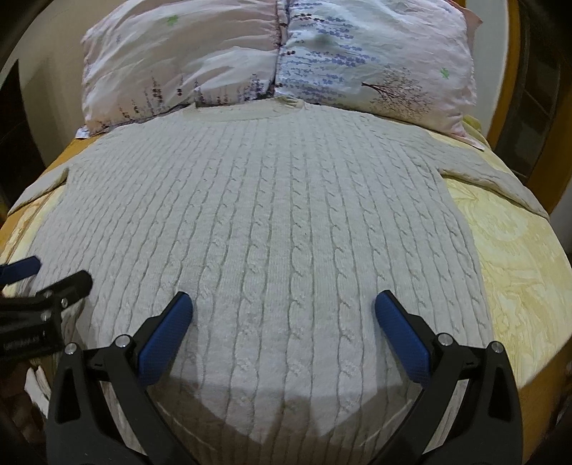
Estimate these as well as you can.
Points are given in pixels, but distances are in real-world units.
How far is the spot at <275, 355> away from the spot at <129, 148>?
That's roughly 33 cm.

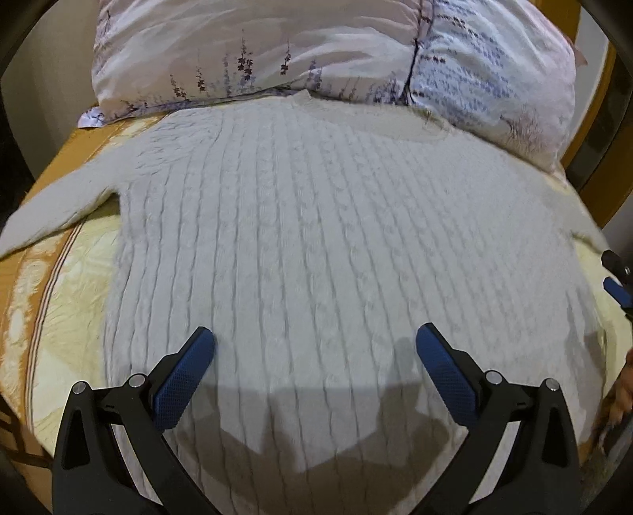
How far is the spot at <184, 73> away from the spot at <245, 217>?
That's roughly 26 cm.

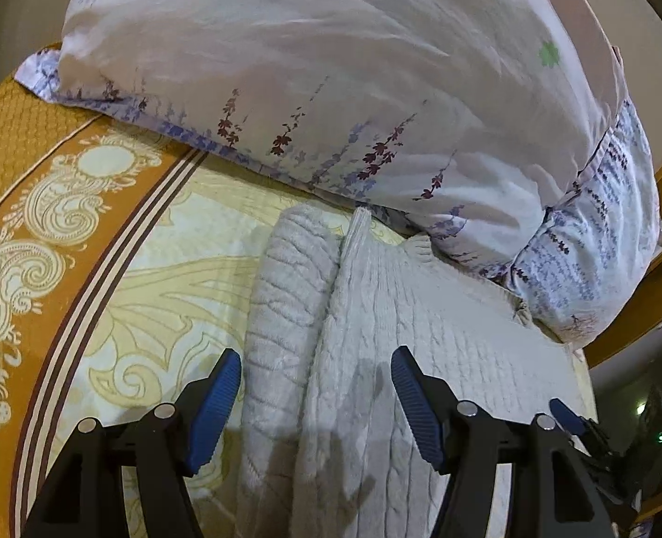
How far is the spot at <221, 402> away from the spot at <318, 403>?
That's roughly 4 cm.

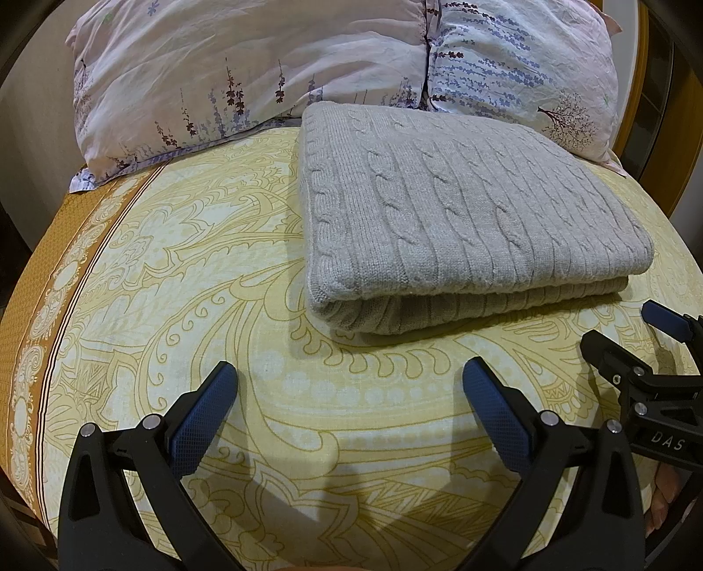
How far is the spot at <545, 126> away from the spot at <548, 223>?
That's roughly 30 cm.

